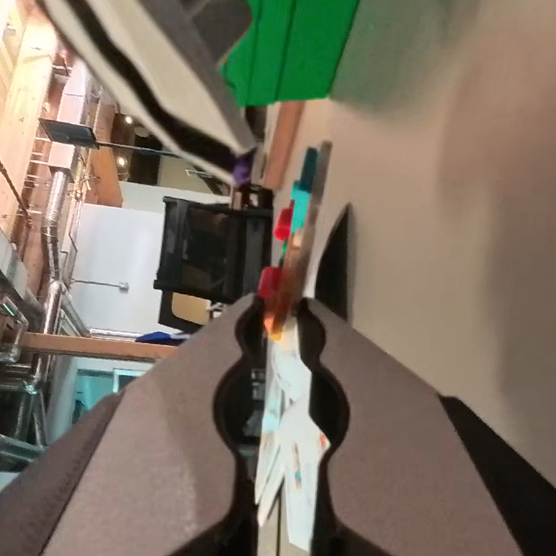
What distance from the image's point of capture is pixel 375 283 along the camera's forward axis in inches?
11.09

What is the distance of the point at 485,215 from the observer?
6.98 inches

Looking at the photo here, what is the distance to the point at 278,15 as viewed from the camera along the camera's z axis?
1.341ft

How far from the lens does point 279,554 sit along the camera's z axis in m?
0.459

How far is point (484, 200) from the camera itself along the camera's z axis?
0.179m

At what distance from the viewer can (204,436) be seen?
8.3cm

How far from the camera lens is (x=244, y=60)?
43.7 cm

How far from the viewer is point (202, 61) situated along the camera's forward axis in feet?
0.496
